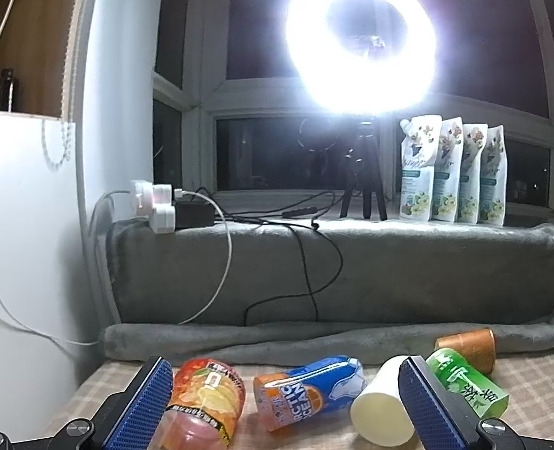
Is there a blue-orange packet in this image? Reply YES or NO.
YES
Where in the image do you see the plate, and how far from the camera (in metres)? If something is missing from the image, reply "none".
none
